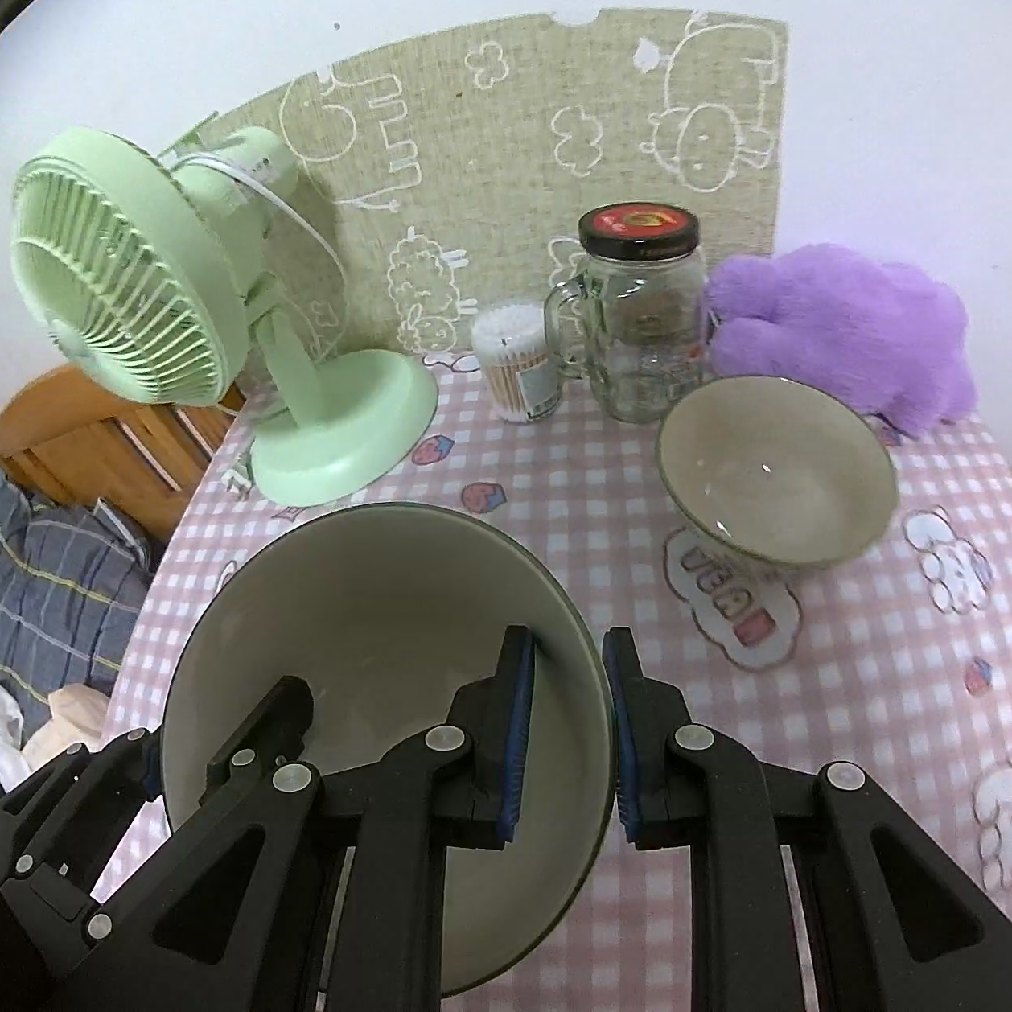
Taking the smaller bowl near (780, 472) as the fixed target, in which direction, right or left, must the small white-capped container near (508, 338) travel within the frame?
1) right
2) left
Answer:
1
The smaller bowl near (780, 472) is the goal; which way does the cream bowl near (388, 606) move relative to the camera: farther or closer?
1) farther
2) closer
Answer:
1
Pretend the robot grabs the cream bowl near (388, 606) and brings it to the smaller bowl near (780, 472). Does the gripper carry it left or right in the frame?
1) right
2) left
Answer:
1
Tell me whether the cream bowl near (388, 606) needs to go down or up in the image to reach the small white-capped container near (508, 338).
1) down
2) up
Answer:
2
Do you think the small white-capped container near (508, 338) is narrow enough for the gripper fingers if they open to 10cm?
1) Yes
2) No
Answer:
1
